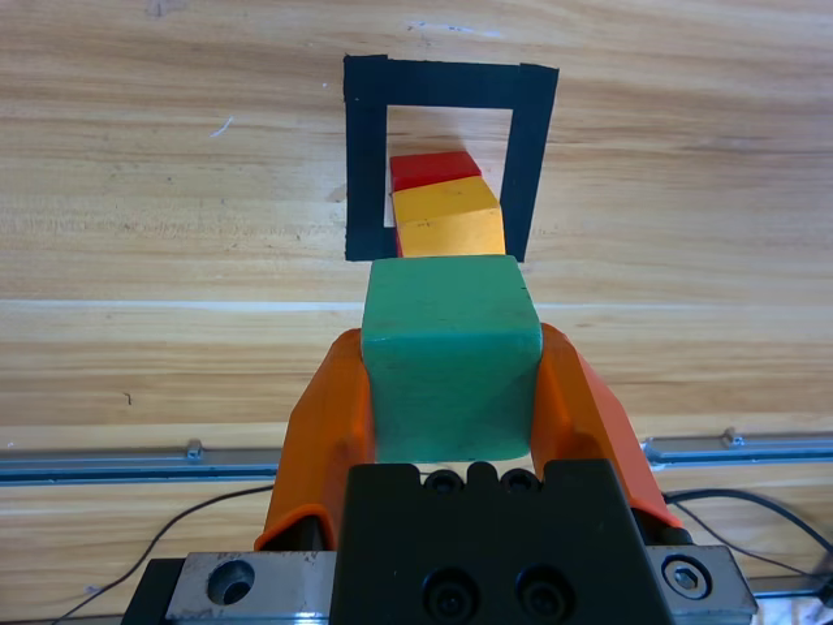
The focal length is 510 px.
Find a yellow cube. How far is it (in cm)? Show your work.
Pixel: (449, 219)
Endpoints: (396, 221), (500, 214)
Size in pixels = sqrt((500 - 396)^2 + (221 - 214)^2) = 104 px
Actual size: about 4.0 cm
Depth = focal length * actual size / size in pixels = 510 * 4.0 / 104 = 19.6 cm
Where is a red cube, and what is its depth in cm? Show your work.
Pixel: (432, 168)
Endpoints: (392, 174), (473, 160)
Size in pixels = sqrt((473 - 392)^2 + (174 - 160)^2) = 82 px
Actual size: about 4.1 cm
Depth = focal length * actual size / size in pixels = 510 * 4.1 / 82 = 25.5 cm
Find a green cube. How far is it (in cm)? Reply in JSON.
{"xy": [449, 356], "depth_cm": 11.6}
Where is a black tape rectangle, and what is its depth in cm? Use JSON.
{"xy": [366, 143], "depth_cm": 25.5}
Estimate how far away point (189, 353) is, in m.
0.307
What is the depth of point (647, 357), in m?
0.342
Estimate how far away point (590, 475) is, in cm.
7.8
